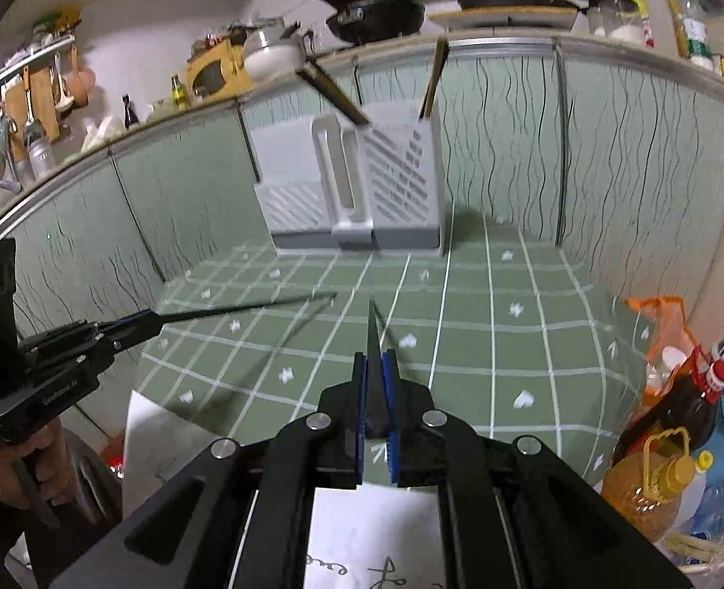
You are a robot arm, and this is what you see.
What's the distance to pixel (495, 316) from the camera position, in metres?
0.262 m

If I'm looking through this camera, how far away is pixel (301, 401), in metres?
0.229 m

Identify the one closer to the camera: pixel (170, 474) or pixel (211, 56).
Pixel (170, 474)

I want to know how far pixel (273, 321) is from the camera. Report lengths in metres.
0.315 m

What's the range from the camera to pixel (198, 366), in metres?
0.282 m

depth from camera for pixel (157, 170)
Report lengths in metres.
0.640 m

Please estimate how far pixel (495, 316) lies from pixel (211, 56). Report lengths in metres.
1.412 m

